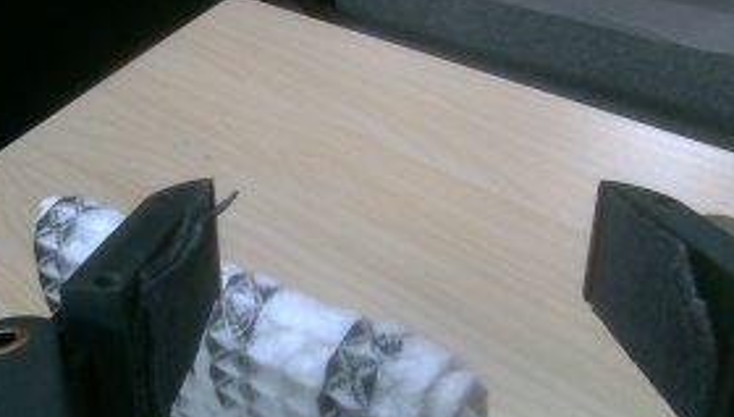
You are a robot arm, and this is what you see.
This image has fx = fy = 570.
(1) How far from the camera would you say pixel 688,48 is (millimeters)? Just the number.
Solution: 1432
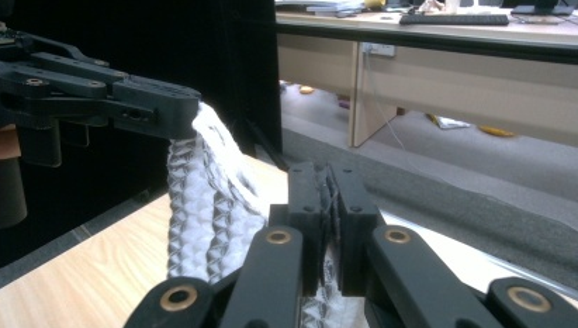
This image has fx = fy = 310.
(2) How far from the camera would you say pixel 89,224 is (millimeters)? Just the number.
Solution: 1382
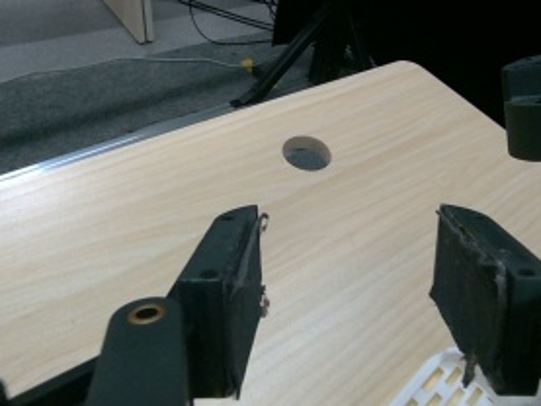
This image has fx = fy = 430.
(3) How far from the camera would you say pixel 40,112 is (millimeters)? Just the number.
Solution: 1307
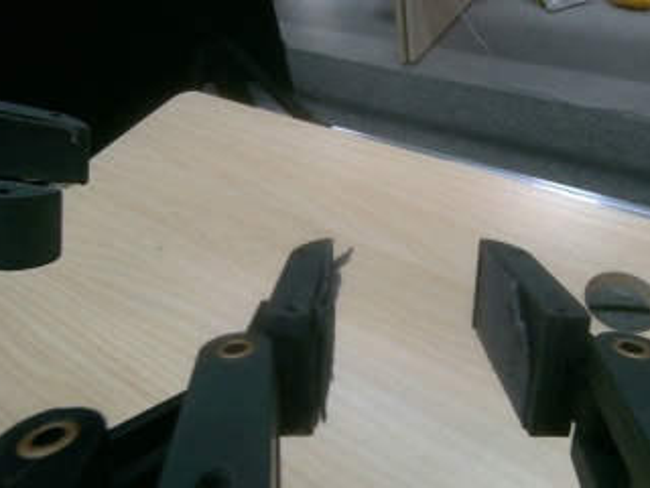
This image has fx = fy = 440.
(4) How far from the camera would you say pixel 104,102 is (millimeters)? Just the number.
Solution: 1223
